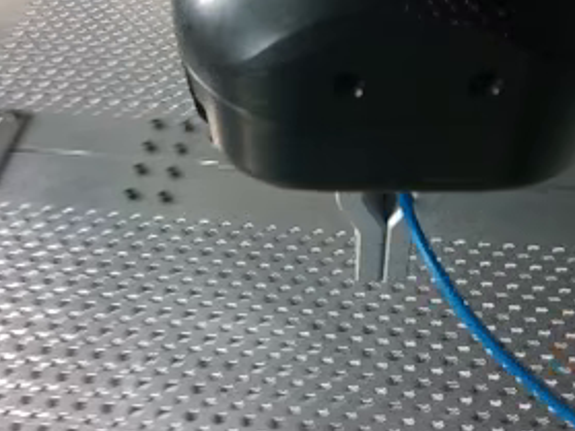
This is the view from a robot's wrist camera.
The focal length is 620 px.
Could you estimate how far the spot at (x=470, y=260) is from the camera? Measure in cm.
roughly 50 cm
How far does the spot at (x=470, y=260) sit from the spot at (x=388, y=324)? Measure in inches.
roughly 4 in
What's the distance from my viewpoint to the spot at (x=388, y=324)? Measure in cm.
roughly 47 cm
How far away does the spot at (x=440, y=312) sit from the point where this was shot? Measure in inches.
roughly 19 in
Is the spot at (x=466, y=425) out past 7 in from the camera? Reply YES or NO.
YES
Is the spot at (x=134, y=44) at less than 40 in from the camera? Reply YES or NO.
YES
